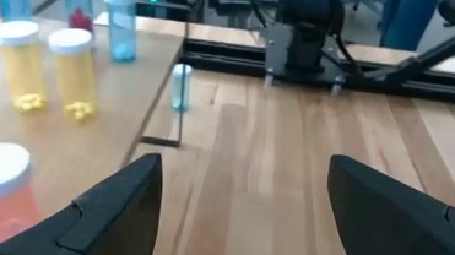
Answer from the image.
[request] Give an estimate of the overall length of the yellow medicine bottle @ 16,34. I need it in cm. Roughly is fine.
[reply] About 6 cm
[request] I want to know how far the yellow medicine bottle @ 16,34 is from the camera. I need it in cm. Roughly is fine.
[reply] About 26 cm
